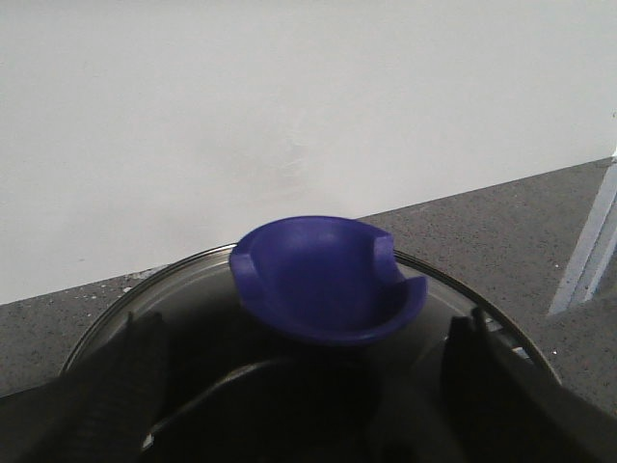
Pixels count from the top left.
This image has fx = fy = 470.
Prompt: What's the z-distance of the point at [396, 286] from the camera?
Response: Around 0.150 meters.

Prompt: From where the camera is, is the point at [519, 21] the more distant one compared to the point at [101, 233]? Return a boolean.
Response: True

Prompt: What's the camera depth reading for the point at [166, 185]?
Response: That's 0.388 meters.

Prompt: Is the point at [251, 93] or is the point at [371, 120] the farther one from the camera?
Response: I'd go with the point at [371, 120].

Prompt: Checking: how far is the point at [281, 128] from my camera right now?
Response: I'd estimate 0.406 meters.

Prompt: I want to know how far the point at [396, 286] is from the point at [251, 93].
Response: That's roughly 0.270 meters.

